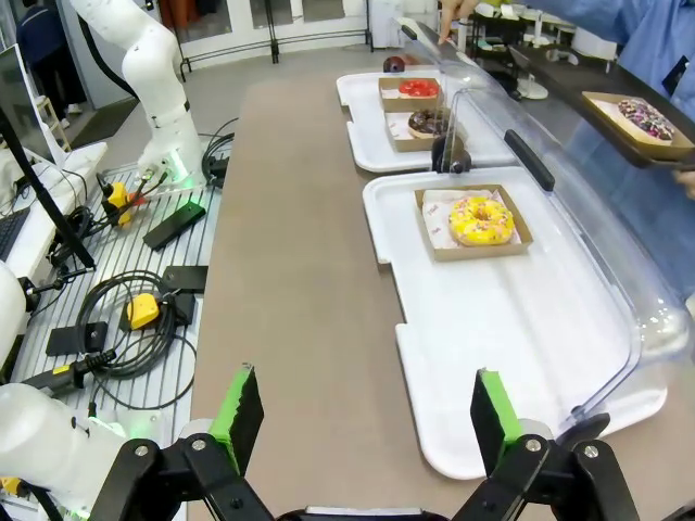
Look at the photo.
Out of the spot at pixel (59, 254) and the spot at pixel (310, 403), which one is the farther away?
the spot at pixel (59, 254)
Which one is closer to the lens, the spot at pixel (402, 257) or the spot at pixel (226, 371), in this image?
the spot at pixel (226, 371)
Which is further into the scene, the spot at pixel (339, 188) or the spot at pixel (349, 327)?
the spot at pixel (339, 188)
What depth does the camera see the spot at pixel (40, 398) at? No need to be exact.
roughly 32 cm
